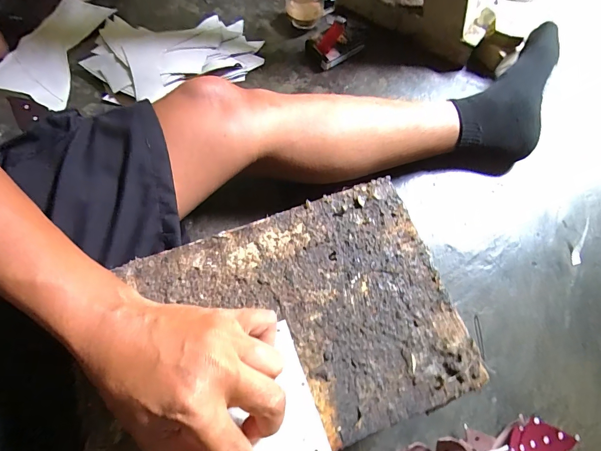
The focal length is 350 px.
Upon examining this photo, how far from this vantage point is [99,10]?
63.8 cm

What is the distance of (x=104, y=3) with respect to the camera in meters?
0.645

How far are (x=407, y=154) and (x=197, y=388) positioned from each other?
1.356 ft

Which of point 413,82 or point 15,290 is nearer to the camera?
point 15,290

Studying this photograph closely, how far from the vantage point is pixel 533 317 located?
1.541 feet

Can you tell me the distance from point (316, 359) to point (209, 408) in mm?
95

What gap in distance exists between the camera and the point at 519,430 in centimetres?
39.5

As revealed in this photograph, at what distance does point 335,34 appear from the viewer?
0.612 meters

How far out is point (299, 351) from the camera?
278 mm

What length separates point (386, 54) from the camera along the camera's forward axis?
24.79 inches

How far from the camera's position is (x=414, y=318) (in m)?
0.290

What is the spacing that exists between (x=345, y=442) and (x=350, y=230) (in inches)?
6.60

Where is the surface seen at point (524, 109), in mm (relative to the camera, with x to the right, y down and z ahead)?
(337, -174, 522)

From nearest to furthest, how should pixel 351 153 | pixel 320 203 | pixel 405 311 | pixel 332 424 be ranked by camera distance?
pixel 332 424 → pixel 405 311 → pixel 320 203 → pixel 351 153

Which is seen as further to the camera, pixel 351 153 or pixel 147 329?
pixel 351 153

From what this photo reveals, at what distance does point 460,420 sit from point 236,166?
398 mm

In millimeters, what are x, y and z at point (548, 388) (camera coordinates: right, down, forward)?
(309, 203, 432)

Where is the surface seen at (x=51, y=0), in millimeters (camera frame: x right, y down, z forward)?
(-456, -411, 634)

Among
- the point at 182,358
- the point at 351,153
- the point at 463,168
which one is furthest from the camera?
the point at 463,168

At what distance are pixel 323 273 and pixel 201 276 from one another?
0.106m

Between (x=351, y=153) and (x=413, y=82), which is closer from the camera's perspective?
(x=351, y=153)

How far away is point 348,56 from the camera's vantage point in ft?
2.030

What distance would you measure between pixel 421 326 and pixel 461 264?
241 mm
